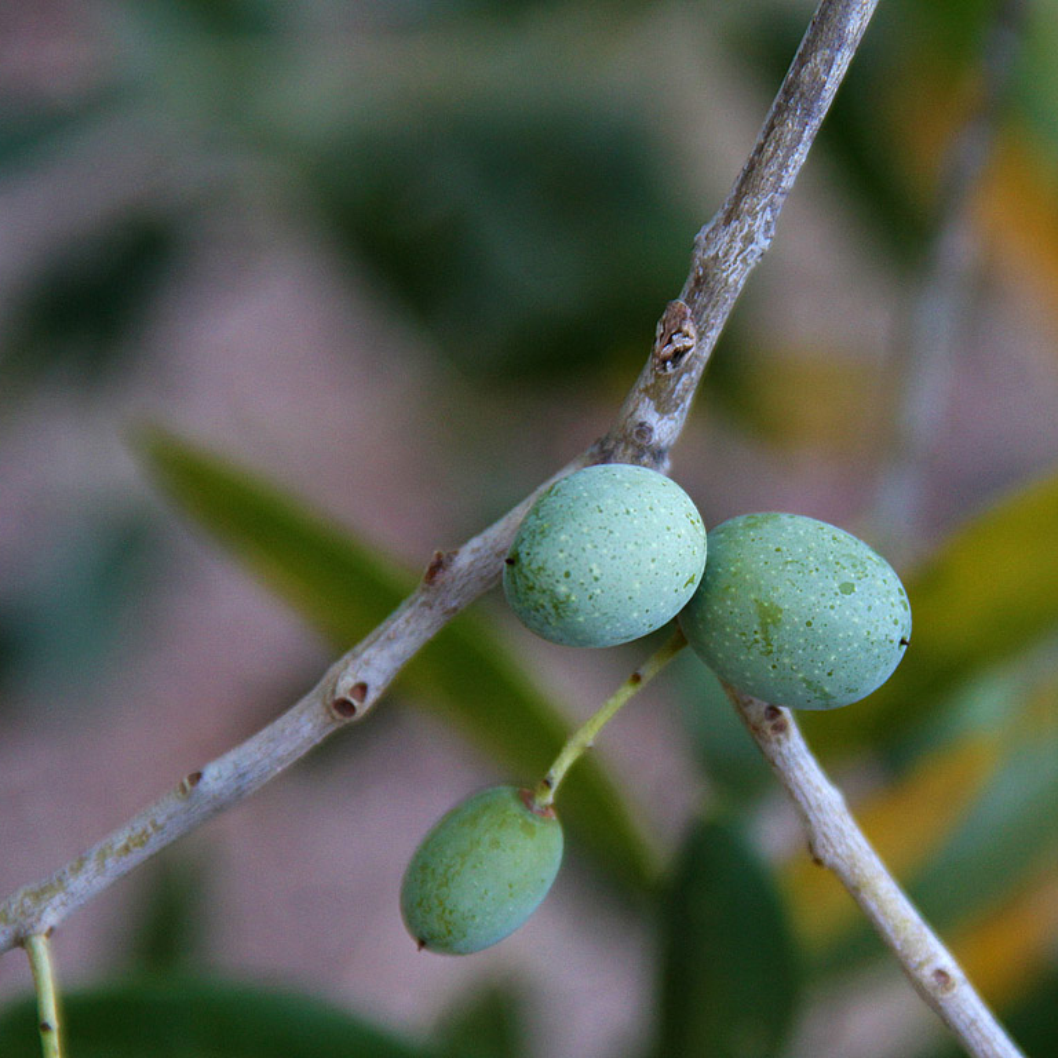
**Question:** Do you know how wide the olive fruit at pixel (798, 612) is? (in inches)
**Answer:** 0.6 inches.

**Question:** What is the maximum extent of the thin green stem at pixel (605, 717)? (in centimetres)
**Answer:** 1.7 centimetres.

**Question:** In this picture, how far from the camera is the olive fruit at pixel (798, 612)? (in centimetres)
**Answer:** 13.6 centimetres.

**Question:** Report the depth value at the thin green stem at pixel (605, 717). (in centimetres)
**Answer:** 13.7 centimetres.

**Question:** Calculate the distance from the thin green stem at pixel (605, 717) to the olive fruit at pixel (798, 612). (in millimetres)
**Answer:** 16 millimetres.

